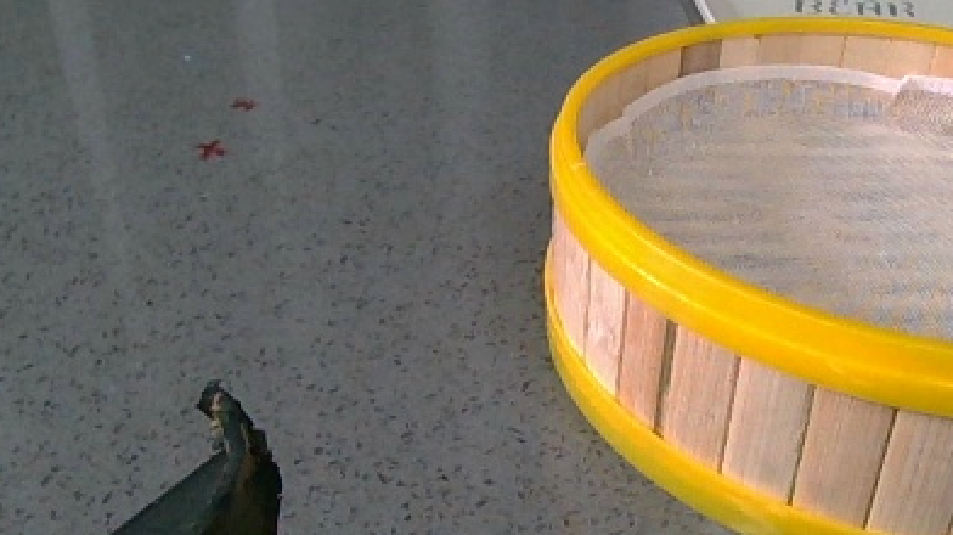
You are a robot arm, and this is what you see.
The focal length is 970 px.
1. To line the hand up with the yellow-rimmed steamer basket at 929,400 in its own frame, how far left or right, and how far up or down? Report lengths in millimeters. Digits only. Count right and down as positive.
[61, 53]
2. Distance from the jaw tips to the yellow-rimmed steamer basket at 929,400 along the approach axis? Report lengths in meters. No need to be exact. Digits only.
0.08
